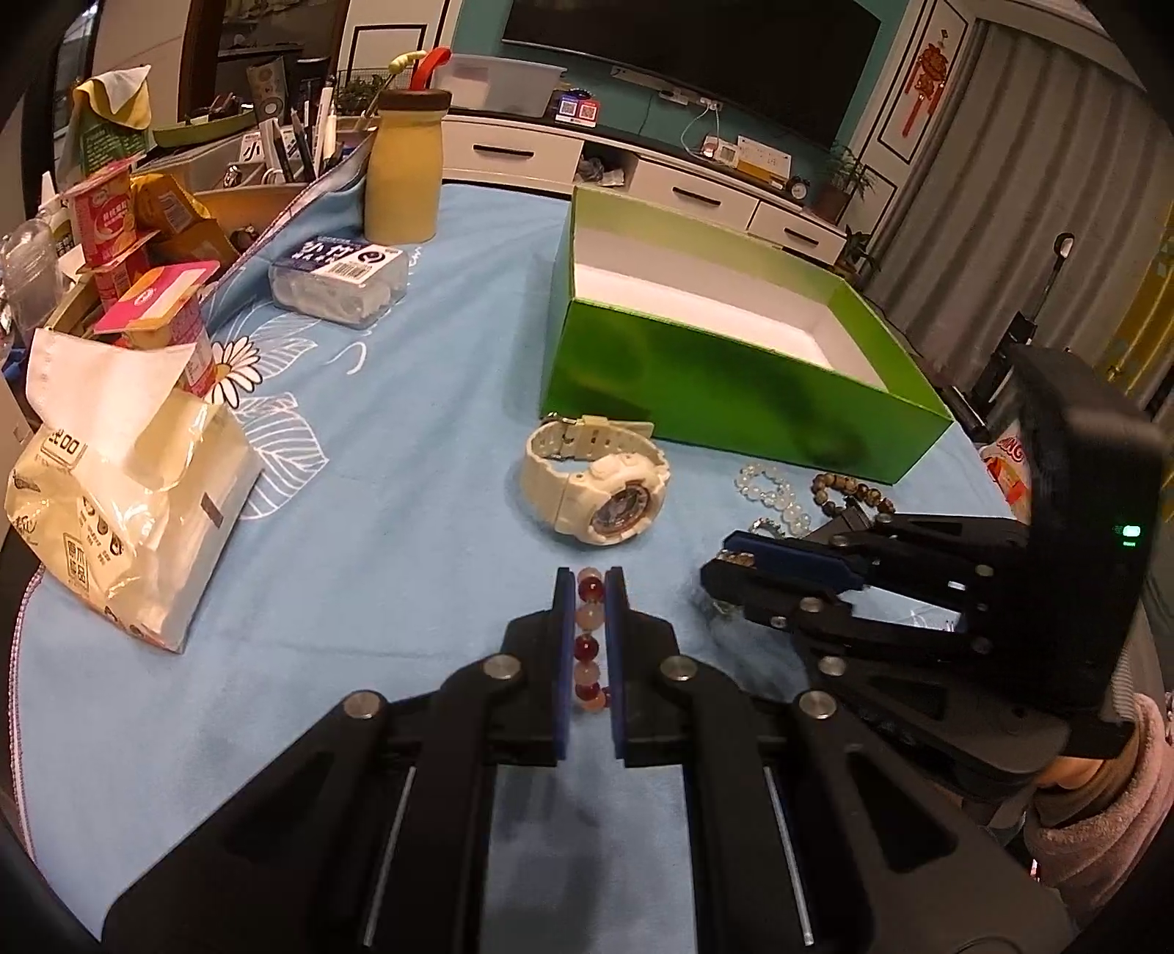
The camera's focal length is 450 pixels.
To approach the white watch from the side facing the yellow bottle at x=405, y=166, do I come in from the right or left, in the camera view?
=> left
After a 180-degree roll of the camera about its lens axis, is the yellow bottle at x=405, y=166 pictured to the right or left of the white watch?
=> right
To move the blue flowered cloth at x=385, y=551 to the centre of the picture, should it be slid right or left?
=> right
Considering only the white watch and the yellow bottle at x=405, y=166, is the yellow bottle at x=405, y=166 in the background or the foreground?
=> the background
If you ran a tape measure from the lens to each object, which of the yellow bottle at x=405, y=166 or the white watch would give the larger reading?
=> the yellow bottle
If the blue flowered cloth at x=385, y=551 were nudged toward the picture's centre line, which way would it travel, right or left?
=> right
